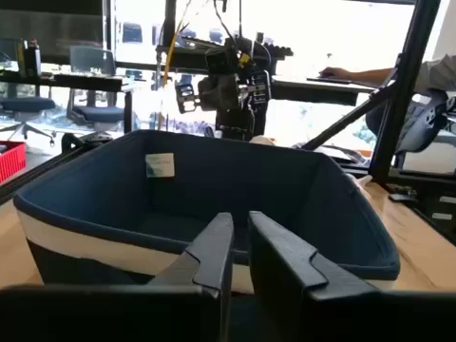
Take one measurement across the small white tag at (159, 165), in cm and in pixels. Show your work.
True span ≈ 4.2 cm
Edges: (146, 165), (173, 165)
Apparent span = 173 - 146 = 27 px
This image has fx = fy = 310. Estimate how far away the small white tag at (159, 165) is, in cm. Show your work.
Depth = focal length * true span / apparent span = 310 * 4.2 / 27 = 48.2 cm
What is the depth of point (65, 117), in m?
3.082
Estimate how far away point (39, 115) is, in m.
3.086
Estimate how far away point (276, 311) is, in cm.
7.3
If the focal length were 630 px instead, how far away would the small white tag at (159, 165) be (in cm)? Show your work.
Depth = focal length * true span / apparent span = 630 * 4.2 / 27 = 98.0 cm
